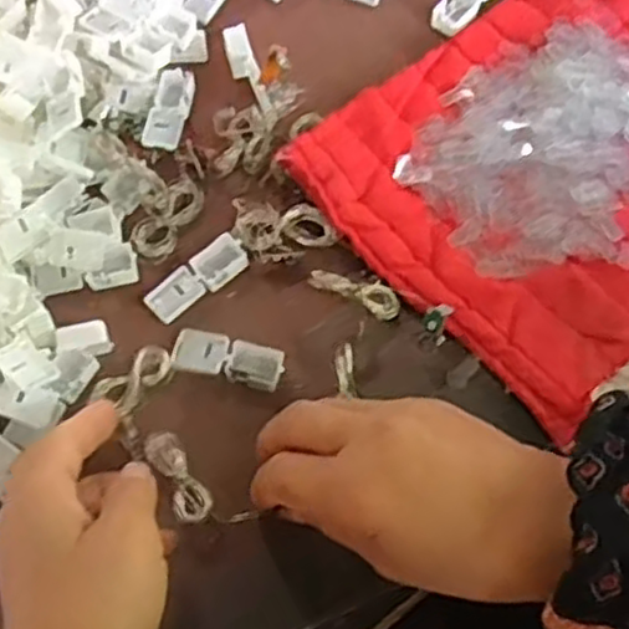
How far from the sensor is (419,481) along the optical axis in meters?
0.304

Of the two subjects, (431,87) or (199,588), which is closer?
(199,588)

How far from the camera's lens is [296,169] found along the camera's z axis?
1.427 ft

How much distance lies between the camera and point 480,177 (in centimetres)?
45.5

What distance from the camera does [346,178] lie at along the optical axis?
17.59 inches

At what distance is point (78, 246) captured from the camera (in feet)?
1.400

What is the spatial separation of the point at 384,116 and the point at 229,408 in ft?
0.611

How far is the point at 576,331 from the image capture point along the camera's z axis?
0.419 m

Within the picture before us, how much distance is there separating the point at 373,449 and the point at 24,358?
17.3 centimetres

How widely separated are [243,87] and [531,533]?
305 millimetres

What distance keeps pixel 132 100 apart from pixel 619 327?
288 millimetres

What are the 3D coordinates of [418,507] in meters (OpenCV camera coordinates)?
(0.038, 0.070, 0.304)

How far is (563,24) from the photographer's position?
50.2 cm

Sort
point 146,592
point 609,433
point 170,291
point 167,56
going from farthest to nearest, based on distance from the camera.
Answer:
point 167,56 → point 170,291 → point 609,433 → point 146,592

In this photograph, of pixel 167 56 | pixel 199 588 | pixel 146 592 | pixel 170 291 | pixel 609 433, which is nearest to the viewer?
pixel 146 592

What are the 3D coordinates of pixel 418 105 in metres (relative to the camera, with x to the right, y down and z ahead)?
(0.057, -0.115, 0.478)

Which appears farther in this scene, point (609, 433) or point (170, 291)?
point (170, 291)

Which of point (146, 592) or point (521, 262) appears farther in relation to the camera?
point (521, 262)

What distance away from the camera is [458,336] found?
418 millimetres

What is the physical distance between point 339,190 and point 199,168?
79 millimetres

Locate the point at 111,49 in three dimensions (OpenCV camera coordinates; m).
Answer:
(-0.115, -0.150, 0.478)

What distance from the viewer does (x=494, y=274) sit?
0.430 metres

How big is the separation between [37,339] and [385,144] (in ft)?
0.696
